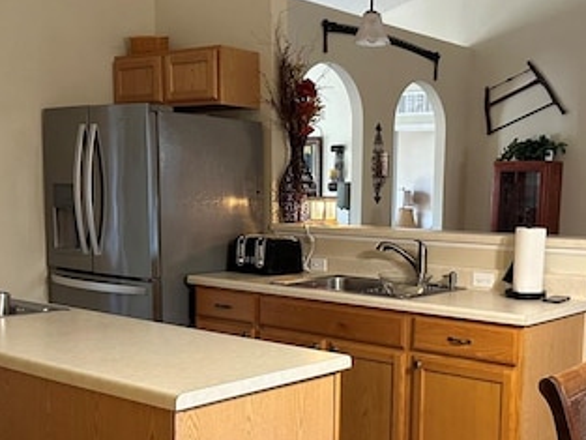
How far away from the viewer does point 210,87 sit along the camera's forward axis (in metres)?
4.54

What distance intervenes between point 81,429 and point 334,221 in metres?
3.02

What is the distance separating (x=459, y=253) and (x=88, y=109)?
2.08 m

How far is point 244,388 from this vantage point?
1.88m

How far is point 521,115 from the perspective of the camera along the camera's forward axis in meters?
7.85

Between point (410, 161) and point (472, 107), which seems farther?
point (410, 161)

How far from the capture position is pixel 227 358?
2108mm

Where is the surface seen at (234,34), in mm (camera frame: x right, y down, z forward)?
(-317, -1029, 4855)

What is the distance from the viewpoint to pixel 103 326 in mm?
2585

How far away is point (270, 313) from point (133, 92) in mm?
1872

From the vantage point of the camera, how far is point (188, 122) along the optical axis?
4277 mm

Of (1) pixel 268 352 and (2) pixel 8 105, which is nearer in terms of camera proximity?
(1) pixel 268 352

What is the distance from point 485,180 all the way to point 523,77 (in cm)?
102

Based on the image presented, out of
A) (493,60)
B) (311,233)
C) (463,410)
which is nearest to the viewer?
(463,410)

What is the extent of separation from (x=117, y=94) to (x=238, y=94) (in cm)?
91

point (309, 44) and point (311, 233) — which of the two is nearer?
point (311, 233)

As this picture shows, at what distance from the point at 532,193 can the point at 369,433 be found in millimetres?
4638

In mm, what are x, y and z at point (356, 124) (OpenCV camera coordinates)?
(548, -801, 7176)

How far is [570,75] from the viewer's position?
7.52m

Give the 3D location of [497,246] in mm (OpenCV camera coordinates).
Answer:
(885, 113, 3564)

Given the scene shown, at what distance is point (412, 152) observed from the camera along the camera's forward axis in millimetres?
9957

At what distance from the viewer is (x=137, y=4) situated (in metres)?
5.24

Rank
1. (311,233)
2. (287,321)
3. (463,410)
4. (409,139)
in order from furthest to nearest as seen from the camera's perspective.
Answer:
(409,139), (311,233), (287,321), (463,410)
